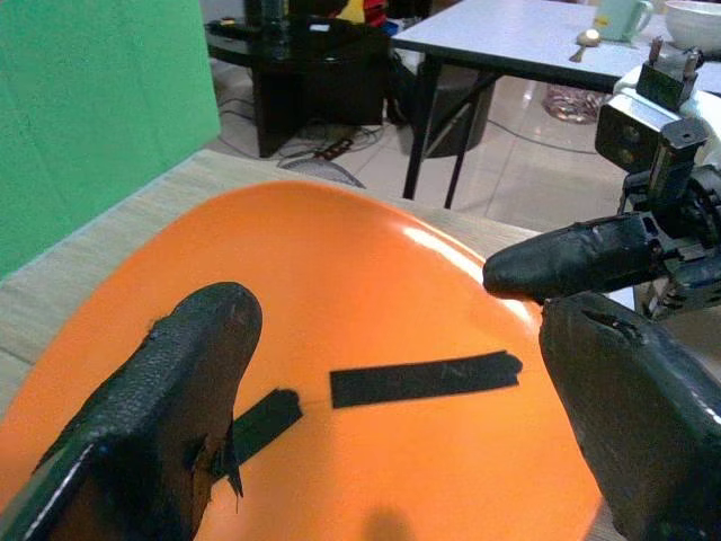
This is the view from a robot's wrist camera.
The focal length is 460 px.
Q1. For this image, is point (584, 409) less than 4.3 centimetres away from the camera?
Options: Yes | No
A1. No

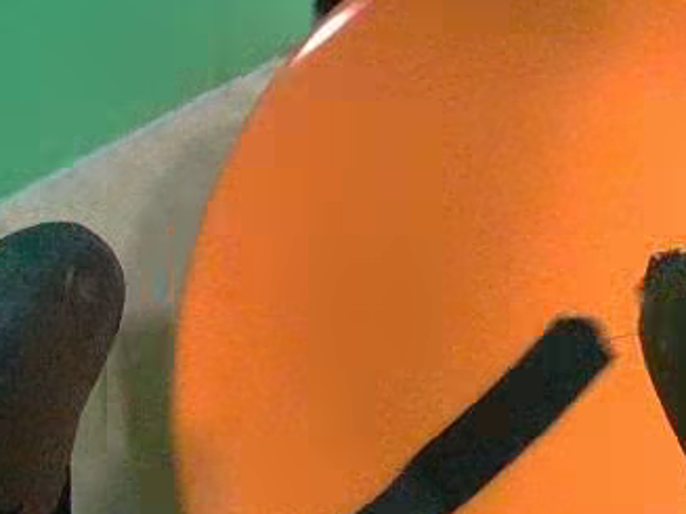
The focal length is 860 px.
Q2. For this image, is point (22, 160) less than 80 centimetres away from the camera?
Options: Yes | No
A2. Yes

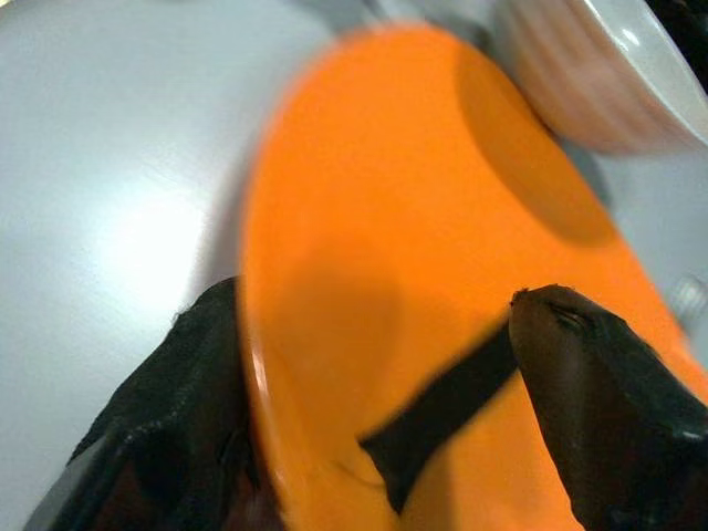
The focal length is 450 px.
Q3. For this image, is point (142, 66) less than 20 centimetres away from the camera?
Options: Yes | No
A3. Yes

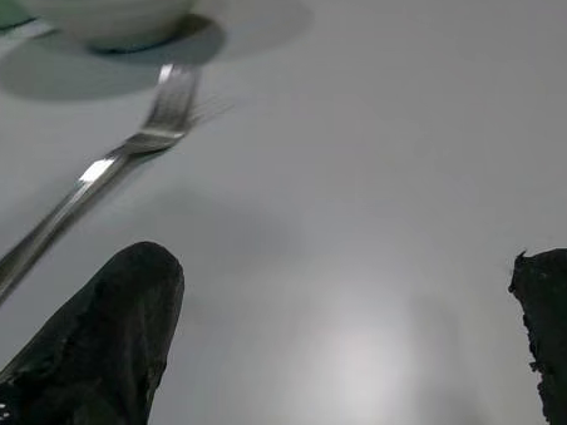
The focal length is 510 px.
Q4. For this image, is point (315, 245) less than 10 centimetres away from the camera?
Options: Yes | No
A4. No

